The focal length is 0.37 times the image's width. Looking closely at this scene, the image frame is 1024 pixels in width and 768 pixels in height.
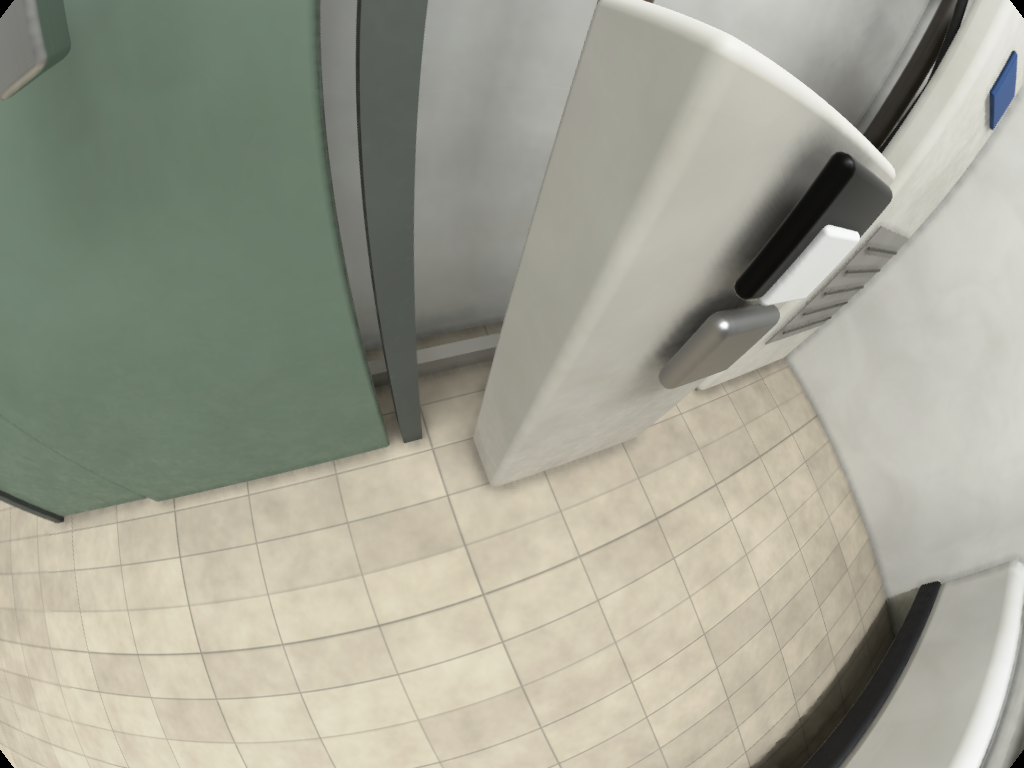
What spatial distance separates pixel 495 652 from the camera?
33.41 inches

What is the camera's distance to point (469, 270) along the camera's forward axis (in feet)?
3.553

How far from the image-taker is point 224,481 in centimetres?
86.3

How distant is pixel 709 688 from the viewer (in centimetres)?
84.3

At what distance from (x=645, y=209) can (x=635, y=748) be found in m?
1.355

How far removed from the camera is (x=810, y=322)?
3.783ft

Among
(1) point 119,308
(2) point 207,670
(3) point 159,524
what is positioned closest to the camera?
(1) point 119,308

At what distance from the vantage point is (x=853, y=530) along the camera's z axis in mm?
1222

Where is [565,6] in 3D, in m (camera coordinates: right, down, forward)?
(0.102, -0.722, 0.463)

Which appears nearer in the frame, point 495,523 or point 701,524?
point 495,523

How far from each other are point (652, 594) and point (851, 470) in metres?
1.333

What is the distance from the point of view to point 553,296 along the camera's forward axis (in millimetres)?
462

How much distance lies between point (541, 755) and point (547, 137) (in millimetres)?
1621

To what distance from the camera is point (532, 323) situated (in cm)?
54.0

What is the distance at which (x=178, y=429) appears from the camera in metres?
0.581

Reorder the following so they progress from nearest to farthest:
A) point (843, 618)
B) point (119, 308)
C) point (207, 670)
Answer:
point (119, 308), point (207, 670), point (843, 618)

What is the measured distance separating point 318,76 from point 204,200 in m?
0.181

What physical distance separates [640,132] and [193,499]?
1373 mm

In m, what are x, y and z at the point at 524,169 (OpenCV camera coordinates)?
(0.030, -0.523, 0.823)

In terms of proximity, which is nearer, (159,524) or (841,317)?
(159,524)

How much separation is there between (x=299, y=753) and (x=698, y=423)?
5.734ft

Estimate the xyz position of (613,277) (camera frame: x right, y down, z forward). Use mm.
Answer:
(100, -105, 354)

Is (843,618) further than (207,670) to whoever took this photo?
Yes
